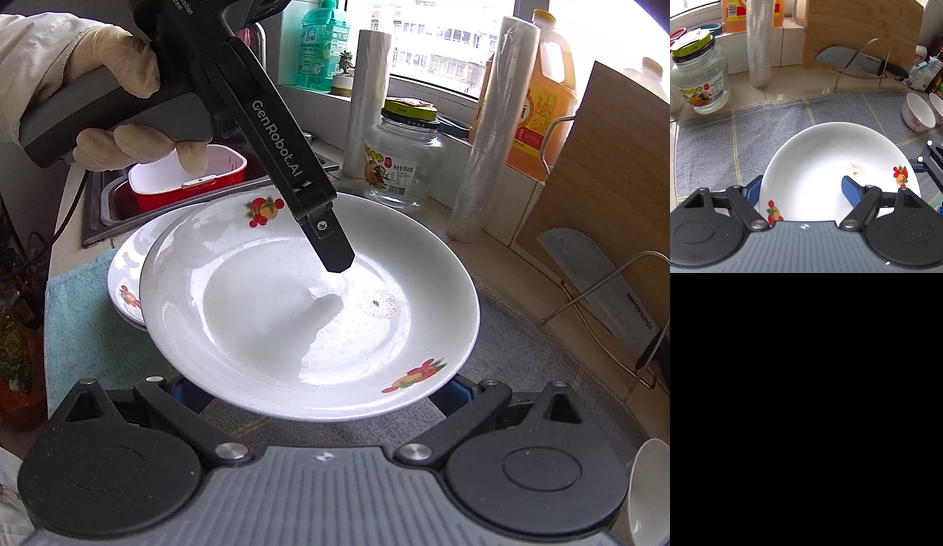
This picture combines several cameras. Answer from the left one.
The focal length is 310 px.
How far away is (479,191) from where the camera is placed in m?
0.333

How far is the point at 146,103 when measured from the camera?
0.122 metres

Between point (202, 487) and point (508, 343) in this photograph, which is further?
point (508, 343)

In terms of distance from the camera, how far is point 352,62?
54.4cm

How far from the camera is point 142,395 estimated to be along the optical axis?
75 millimetres

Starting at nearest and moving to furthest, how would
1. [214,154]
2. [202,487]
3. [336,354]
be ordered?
1. [202,487]
2. [336,354]
3. [214,154]

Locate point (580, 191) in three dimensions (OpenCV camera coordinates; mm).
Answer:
(261, -100, 227)

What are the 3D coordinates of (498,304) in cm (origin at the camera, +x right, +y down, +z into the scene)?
(18.4, 1.6, 29.4)

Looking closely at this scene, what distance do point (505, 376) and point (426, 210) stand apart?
0.279 meters

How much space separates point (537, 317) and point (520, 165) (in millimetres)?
203

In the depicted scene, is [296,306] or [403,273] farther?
[403,273]

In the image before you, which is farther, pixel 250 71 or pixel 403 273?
pixel 403 273

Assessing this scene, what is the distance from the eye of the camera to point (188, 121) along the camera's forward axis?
0.140m

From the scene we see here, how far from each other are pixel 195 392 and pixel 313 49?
2.443 feet

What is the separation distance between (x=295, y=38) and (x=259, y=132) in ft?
2.425

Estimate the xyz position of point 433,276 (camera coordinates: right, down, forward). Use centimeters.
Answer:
(6.4, -0.8, 17.5)

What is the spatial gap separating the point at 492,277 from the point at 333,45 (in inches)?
23.44

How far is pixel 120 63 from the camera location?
0.304ft

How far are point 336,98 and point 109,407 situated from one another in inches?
25.70

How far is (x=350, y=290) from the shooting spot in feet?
0.583

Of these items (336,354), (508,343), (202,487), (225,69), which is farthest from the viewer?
(508,343)

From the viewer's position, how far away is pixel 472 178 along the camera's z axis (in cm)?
33.4

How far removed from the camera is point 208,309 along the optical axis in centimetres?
15.0
